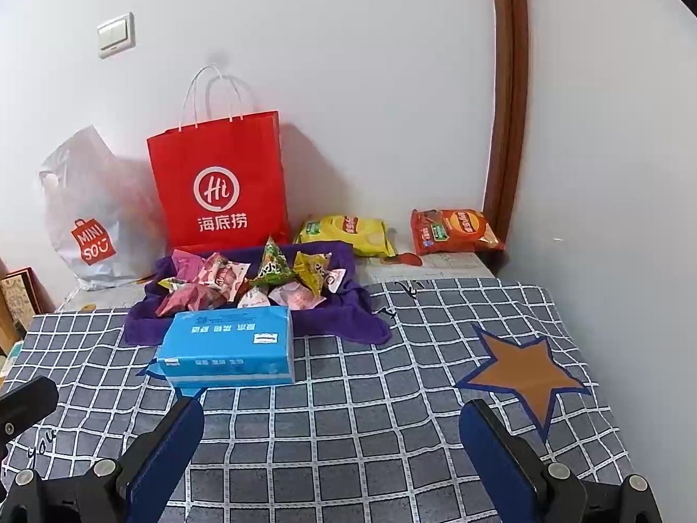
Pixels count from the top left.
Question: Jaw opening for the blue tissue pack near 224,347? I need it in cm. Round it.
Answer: I'd estimate 10cm.

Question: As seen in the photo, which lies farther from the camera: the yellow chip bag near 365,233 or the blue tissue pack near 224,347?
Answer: The yellow chip bag is the more distant one.

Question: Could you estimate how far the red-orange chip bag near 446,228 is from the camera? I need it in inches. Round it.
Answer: The depth is 25in.

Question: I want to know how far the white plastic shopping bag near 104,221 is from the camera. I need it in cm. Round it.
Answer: Maybe 47cm.

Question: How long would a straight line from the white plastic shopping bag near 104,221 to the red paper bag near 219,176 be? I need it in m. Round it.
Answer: Just about 0.23m.

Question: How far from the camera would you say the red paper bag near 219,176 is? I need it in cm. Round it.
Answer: 50cm from the camera.

